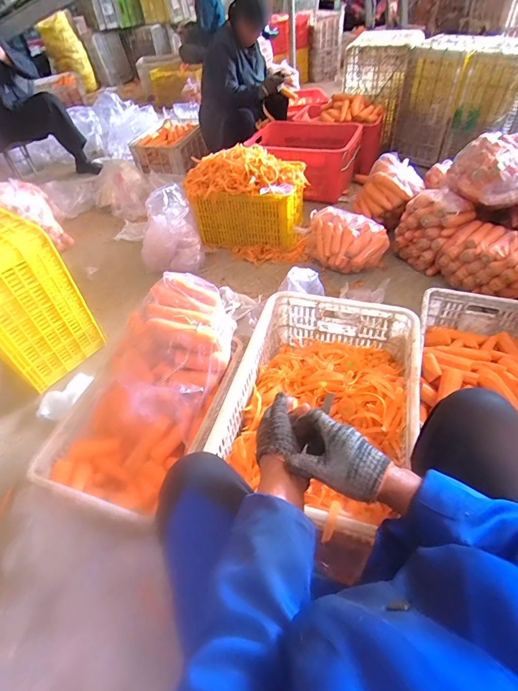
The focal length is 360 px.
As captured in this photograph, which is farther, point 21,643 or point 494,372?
point 494,372

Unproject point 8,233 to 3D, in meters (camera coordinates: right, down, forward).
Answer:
(-0.735, -0.328, 1.054)

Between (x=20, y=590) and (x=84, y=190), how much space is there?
2268 millimetres

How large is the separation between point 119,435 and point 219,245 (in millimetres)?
1253

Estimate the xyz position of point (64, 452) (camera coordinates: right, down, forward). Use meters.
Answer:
(-0.471, 0.259, 0.868)

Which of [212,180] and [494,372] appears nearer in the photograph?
[494,372]

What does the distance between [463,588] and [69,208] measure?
2.58 metres

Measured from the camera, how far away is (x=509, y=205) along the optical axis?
1.47 m

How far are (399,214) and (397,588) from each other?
1706mm

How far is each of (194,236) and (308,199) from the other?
857 mm

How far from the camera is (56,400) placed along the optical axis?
4.062ft

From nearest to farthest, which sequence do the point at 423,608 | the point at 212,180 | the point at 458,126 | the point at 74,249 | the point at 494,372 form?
1. the point at 423,608
2. the point at 494,372
3. the point at 212,180
4. the point at 74,249
5. the point at 458,126

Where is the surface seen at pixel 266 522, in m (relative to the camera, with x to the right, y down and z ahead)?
(0.008, 0.196, 0.397)

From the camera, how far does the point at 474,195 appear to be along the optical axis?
1.51m

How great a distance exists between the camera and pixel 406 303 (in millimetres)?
1506

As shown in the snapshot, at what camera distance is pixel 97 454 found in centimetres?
90.8

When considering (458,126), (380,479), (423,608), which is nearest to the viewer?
(423,608)

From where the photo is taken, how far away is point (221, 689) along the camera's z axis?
29.5 centimetres

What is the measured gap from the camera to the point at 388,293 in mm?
1554

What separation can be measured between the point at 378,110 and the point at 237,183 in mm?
1364

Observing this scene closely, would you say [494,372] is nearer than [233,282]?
Yes

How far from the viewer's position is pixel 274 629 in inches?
12.99

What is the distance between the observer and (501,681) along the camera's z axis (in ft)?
0.64
